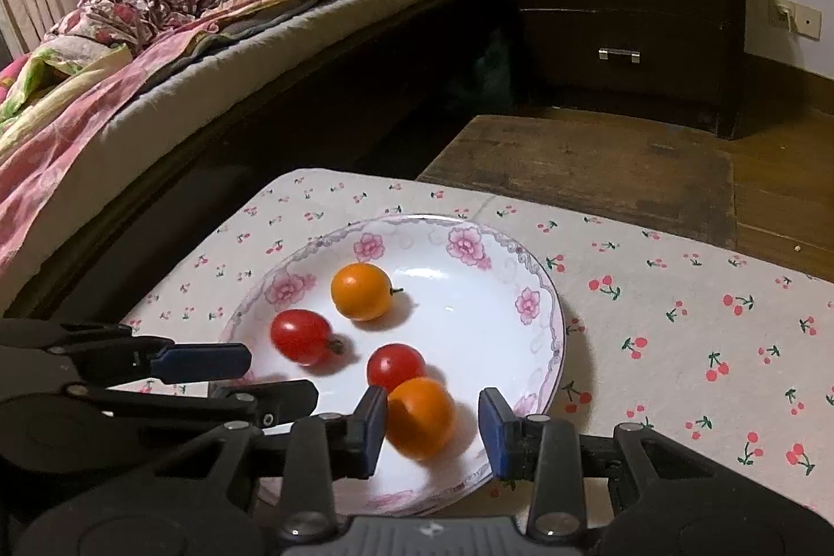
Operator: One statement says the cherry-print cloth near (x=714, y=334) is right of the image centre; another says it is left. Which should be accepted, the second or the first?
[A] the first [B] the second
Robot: A
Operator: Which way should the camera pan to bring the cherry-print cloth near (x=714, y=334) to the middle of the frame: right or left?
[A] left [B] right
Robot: B
